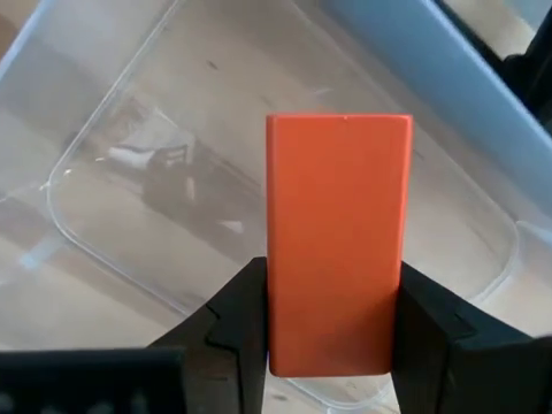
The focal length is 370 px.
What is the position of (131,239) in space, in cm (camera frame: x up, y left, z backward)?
(-1.3, 5.8, -15.3)

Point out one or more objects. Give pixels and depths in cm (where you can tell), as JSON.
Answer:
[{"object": "orange block", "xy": [339, 243], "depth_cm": 7.9}, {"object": "clear bin", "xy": [143, 196]}]

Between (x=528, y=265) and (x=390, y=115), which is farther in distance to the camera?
(x=528, y=265)

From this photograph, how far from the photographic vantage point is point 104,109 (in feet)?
0.443

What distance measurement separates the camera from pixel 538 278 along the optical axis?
170mm

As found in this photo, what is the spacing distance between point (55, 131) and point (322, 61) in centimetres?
10.0

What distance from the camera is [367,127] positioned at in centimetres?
7.4

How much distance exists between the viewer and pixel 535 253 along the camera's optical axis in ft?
0.542

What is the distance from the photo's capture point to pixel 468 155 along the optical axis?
0.486ft

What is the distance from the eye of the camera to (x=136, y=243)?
0.153 meters

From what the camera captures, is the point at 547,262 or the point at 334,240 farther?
the point at 547,262

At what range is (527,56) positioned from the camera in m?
0.119

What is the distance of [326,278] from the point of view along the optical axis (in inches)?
3.16

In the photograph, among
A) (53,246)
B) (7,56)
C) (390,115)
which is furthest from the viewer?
(53,246)

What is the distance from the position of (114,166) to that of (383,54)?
0.352 feet

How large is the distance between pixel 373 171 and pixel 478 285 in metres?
0.128

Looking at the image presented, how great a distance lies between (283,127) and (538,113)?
0.302 feet

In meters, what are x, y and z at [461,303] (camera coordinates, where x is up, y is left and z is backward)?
(-0.019, -0.038, -0.074)
